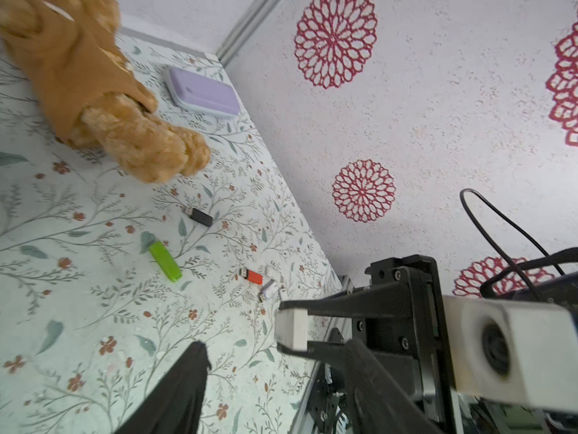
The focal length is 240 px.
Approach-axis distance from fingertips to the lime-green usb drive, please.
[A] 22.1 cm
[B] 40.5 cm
A
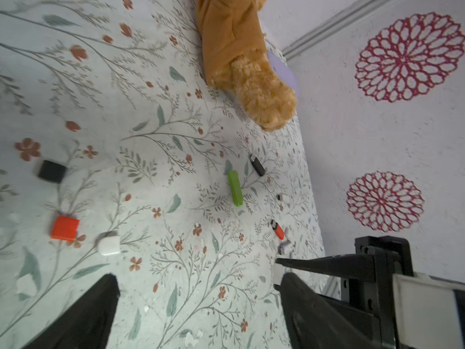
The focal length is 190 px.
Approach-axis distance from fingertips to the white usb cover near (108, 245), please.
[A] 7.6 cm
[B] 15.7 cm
A
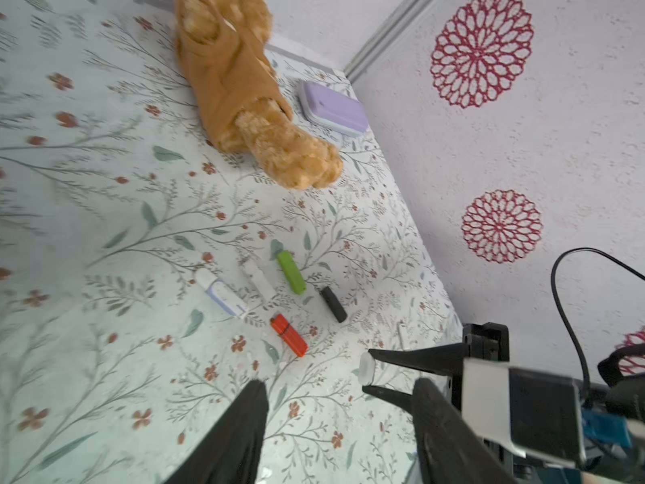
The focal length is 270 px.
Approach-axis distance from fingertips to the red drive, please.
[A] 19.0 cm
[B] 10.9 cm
A
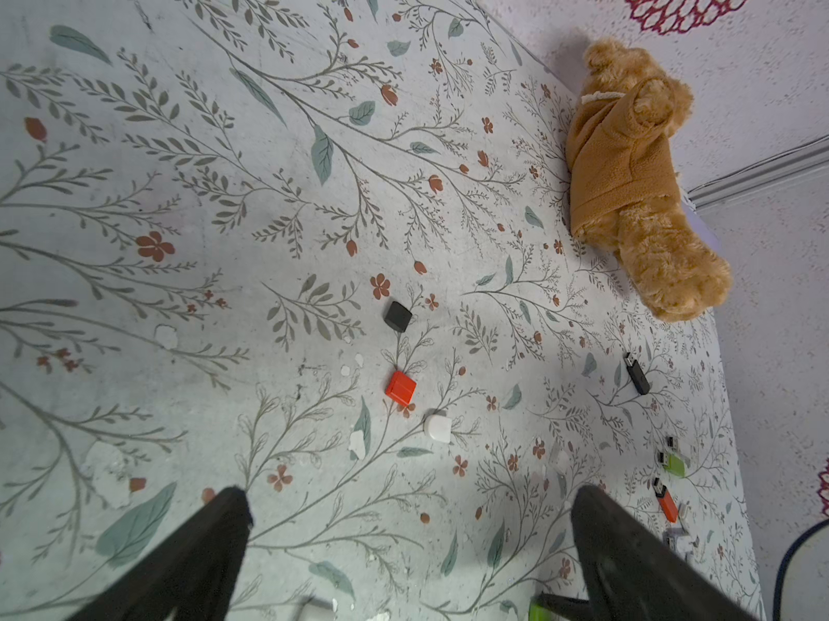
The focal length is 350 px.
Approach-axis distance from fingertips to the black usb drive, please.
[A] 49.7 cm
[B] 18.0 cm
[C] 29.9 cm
C
